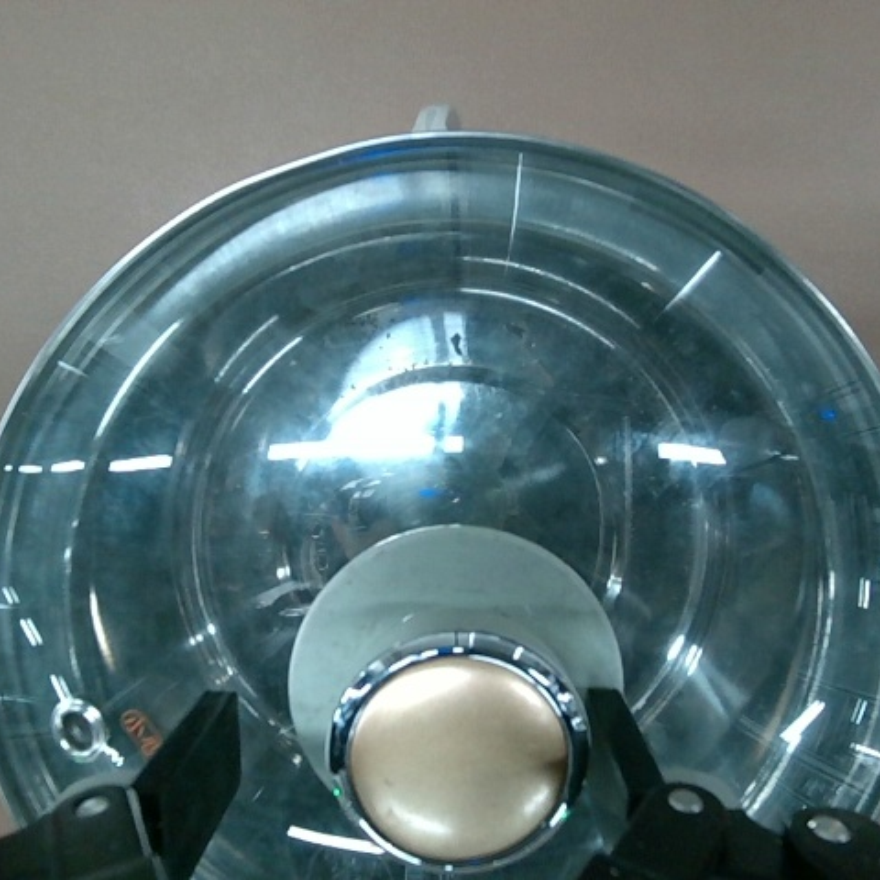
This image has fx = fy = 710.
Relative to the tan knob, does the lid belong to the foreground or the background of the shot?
the background
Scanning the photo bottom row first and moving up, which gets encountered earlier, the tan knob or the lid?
the tan knob
